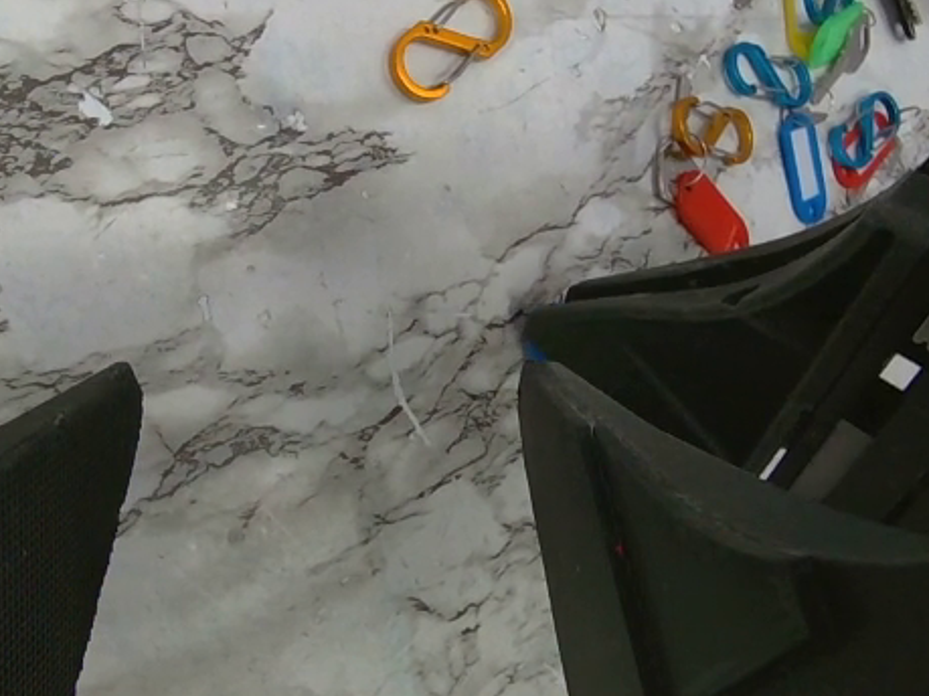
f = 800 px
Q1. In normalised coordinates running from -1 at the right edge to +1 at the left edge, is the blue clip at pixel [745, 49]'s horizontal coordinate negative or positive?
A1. Negative

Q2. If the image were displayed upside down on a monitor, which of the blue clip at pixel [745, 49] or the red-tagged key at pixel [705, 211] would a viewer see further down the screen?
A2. The blue clip

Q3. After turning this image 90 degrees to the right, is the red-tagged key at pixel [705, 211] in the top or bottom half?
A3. Bottom

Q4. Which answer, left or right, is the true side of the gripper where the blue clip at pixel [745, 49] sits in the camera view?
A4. Right

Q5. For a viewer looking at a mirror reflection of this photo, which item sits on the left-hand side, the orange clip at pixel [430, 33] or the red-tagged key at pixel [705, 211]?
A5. The red-tagged key

